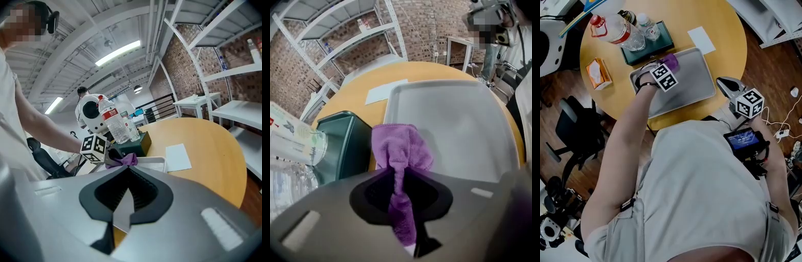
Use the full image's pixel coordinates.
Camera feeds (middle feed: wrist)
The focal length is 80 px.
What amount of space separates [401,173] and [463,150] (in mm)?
105

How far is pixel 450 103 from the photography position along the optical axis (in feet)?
0.480

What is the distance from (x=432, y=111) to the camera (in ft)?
0.488

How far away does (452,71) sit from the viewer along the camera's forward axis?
0.716 ft

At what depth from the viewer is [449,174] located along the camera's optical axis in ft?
0.324

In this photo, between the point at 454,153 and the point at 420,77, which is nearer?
the point at 454,153

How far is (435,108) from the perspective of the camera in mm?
150

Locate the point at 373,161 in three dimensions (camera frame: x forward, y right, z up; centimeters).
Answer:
(14.5, -5.6, -6.2)

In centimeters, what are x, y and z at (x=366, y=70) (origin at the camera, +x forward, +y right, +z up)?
(78.5, -43.9, 78.6)

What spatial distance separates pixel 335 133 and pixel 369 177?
0.335 feet

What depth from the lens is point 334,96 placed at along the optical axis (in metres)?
0.376

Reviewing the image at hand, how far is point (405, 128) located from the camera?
4.41 inches

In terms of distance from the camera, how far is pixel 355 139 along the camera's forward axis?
0.117 metres

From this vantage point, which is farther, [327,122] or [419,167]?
[327,122]

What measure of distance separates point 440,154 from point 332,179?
0.166 meters

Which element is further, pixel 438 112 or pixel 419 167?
pixel 438 112

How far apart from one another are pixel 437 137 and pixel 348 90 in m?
0.467
